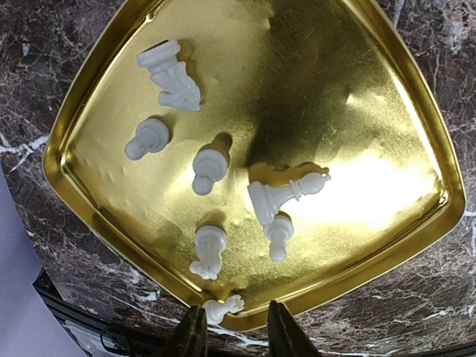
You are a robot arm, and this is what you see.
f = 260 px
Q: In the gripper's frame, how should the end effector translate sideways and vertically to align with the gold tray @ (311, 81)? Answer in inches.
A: 1 in right, 3 in up.
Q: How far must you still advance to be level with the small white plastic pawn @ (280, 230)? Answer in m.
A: Around 0.04 m.
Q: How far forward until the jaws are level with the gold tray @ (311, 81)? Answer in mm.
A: Around 39 mm.
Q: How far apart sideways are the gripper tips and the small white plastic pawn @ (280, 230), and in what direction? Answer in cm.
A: 2 cm right.
